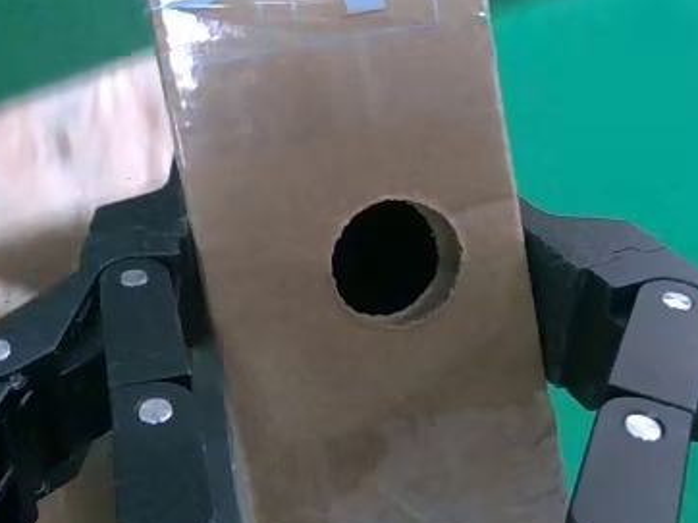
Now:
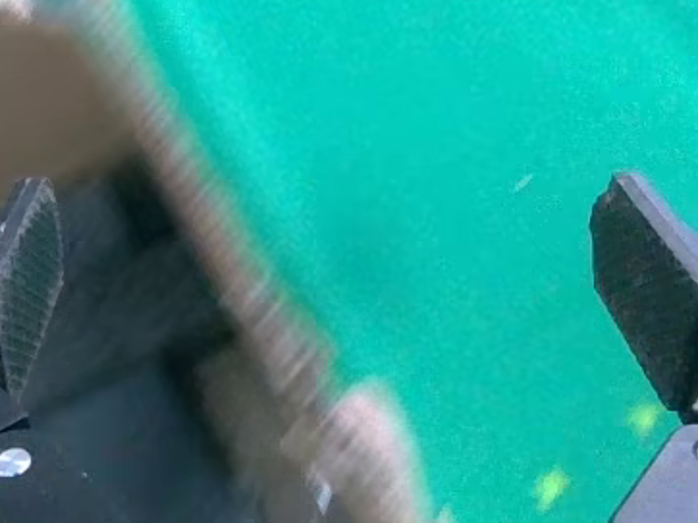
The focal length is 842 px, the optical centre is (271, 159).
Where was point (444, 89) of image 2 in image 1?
[617, 194]
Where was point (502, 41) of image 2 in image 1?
[670, 166]
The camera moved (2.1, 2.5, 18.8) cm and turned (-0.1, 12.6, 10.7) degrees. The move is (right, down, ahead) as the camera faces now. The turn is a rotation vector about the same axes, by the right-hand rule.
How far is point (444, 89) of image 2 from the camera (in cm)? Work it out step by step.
Match in image 1: (617, 194)
Lens distortion: small
Corrected for the turn = (617, 194) rotated by (0.1, -12.6, -10.7) degrees = (417, 146)
Disparity in y = 146 - 89 = 57 px
Pixels from centre = 146 - 159 = -13 px
Depth = (focal length * move down - pixels from centre * move ahead) / disparity = (842 * 2.5 - (-13) * 18.8) / 57 = (2105 - (-244.4)) / 57 = 2349.4 / 57 = 41.2 cm
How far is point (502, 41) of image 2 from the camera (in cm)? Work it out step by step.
Match in image 1: (670, 166)
Lens distortion: small
Corrected for the turn = (670, 166) rotated by (0.1, -12.6, -10.7) degrees = (457, 112)
Disparity in y = 112 - 41 = 71 px
Pixels from centre = 112 - 159 = -47 px
Depth = (focal length * move down - pixels from centre * move ahead) / disparity = (842 * 2.5 - (-47) * 18.8) / 71 = (2105 - (-883.6)) / 71 = 2988.6 / 71 = 42.1 cm
